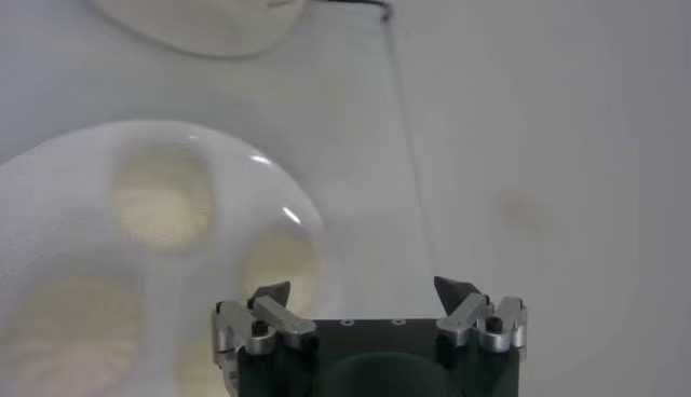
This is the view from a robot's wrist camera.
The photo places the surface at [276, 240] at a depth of thirty-nine centimetres.
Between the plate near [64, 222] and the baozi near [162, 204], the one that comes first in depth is the plate.
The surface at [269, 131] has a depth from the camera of forty-three centimetres.
